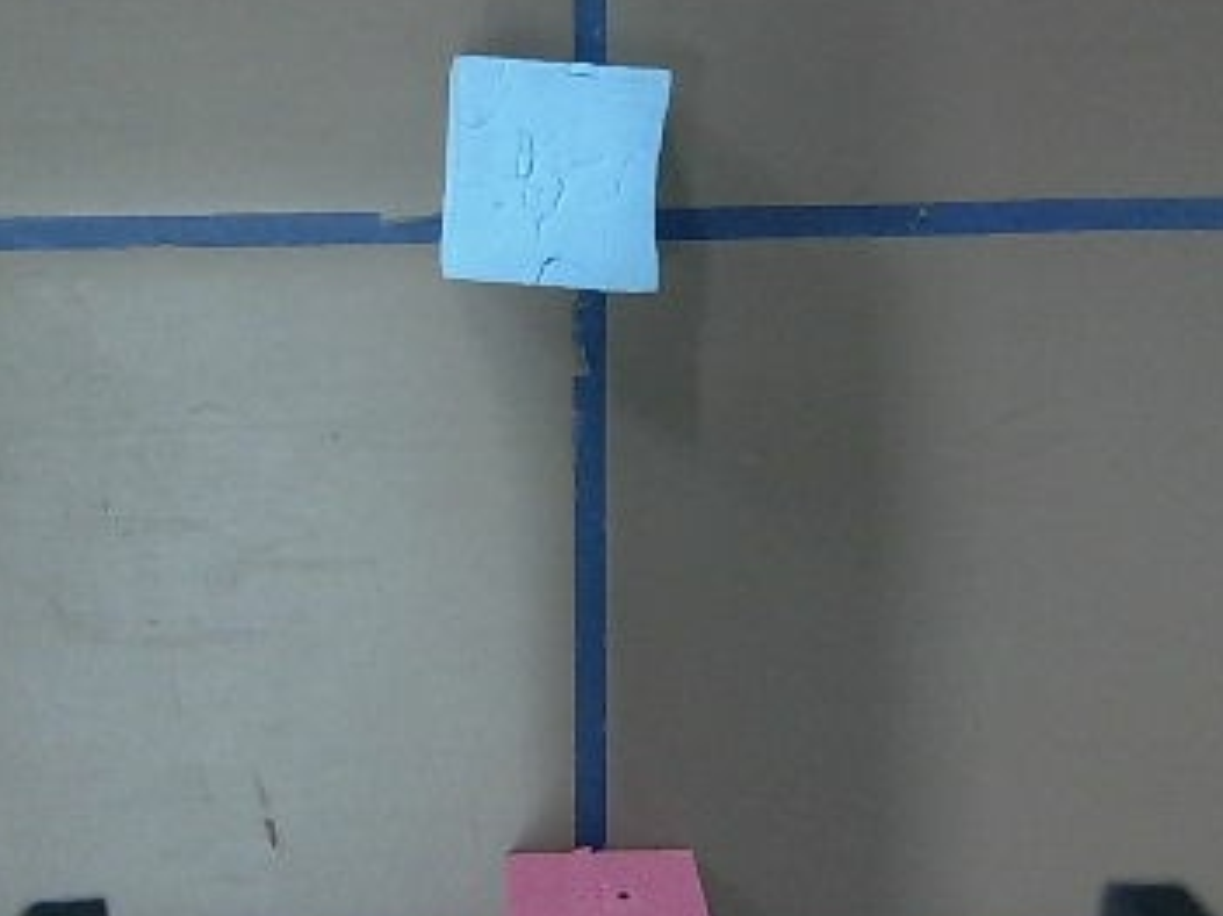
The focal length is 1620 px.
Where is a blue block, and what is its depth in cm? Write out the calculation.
Position in the image: (548, 141)
Opposite edges: (546, 283), (562, 64)
Apparent size = sqrt((562 - 546)^2 + (283 - 64)^2) = 220 px
True size ≈ 5.8 cm
Distance = focal length * true size / apparent size = 1620 * 5.8 / 220 = 42.7 cm
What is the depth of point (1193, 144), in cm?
48.9
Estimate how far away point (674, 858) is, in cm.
51.1
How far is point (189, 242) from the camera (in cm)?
49.4
